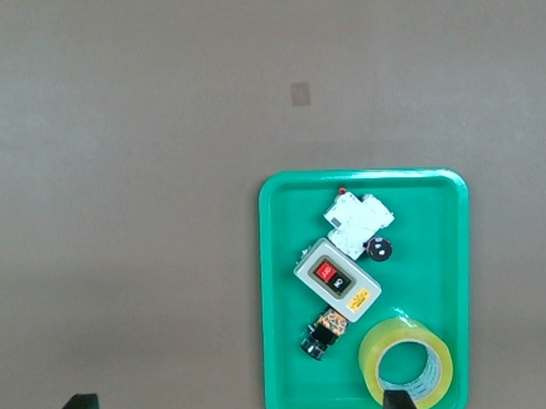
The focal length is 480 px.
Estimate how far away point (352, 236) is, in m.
0.595
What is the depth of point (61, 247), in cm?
62.7
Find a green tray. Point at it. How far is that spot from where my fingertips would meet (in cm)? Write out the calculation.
Where the fingertips would meet: at (243, 401), depth ≈ 16.4 cm
Green tray: at (310, 393), depth ≈ 64.4 cm
Ahead = object depth - fingertip depth = 64.4 - 16.4 = 48.0 cm
Right of the fingertips ≈ 5.9 cm
Down from the fingertips ≈ 17.1 cm
Straight-line distance = √(ahead² + right² + down²) = √(48.0² + 5.9² + 17.1²) = 51.3 cm
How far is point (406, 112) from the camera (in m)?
0.617
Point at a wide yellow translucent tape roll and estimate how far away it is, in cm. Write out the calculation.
Position in the image: (427, 388)
Opposite edges: (359, 354), (452, 371)
Apparent size = √((452 - 359)² + (371 - 354)²) = 95 px
Actual size ≈ 11.7 cm
Distance from the camera = focal length · actual size / apparent size = 480 · 11.7 / 95 = 59.1 cm
